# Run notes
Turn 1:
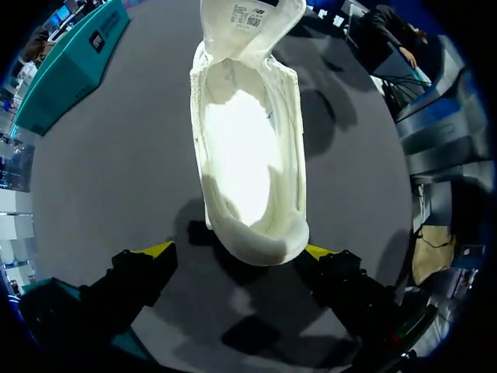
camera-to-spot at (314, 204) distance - 196 millimeters
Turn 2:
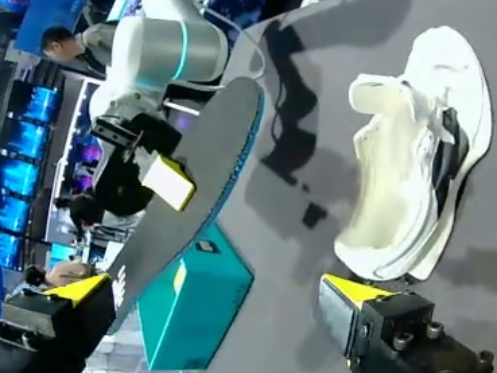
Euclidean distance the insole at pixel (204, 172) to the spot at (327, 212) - 280 millimeters
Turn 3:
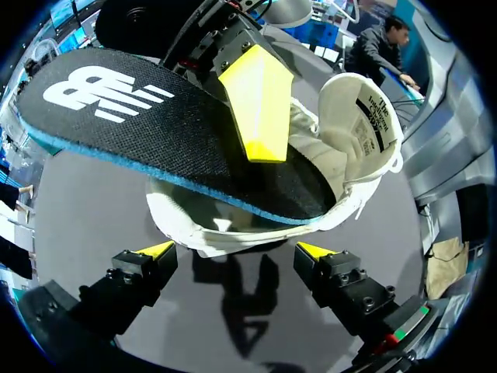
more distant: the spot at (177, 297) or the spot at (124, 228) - The spot at (124, 228)
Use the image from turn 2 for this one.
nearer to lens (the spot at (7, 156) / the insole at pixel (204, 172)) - The insole at pixel (204, 172)
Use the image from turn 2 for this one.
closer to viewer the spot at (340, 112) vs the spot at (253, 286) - The spot at (340, 112)
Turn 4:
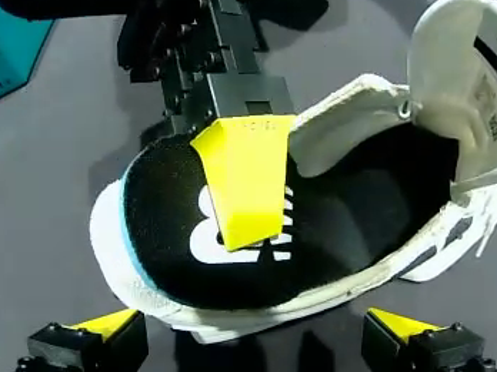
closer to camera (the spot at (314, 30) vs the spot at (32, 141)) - The spot at (32, 141)
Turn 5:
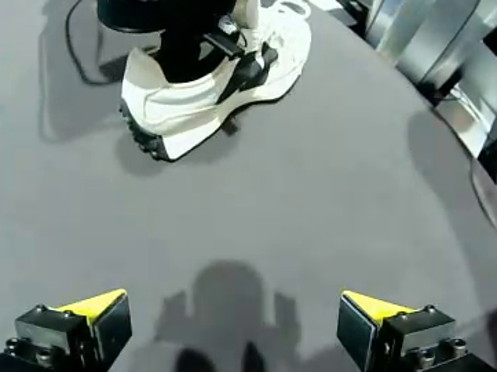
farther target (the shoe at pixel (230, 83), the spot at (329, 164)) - The spot at (329, 164)
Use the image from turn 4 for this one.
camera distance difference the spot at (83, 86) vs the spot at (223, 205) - 186 millimeters
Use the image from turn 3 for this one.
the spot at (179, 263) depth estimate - 171 millimeters
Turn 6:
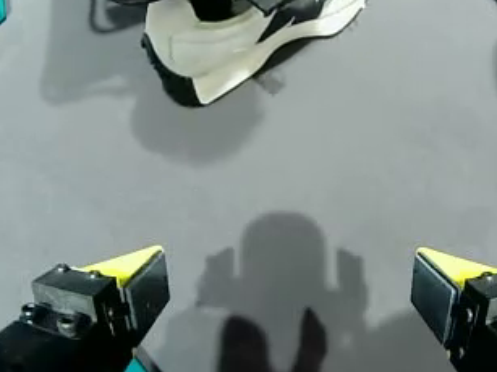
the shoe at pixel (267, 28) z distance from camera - 271 millimeters
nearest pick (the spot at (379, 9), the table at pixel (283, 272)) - The table at pixel (283, 272)
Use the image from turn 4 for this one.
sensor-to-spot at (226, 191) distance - 85 millimeters
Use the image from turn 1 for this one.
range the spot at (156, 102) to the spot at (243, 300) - 303 millimeters
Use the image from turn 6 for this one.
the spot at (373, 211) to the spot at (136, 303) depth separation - 196 millimeters
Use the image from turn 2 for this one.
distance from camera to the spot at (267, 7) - 2232 millimeters
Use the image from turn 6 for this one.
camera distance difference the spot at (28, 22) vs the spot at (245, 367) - 92 millimeters
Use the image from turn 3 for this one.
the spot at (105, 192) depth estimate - 199 millimeters
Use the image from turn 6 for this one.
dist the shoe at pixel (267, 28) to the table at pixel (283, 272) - 208 millimeters
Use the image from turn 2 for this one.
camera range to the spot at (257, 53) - 791 millimeters
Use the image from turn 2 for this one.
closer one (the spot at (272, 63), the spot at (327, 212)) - The spot at (327, 212)
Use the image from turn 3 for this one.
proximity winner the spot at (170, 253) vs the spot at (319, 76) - The spot at (170, 253)
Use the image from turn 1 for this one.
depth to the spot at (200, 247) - 183 millimeters
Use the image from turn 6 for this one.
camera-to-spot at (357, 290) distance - 274 millimeters
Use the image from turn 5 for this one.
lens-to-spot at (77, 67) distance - 361 millimeters
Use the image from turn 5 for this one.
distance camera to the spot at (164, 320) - 250 millimeters
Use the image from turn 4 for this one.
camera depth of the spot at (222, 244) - 90 millimeters
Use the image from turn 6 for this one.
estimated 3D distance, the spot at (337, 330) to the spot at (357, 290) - 39 millimeters
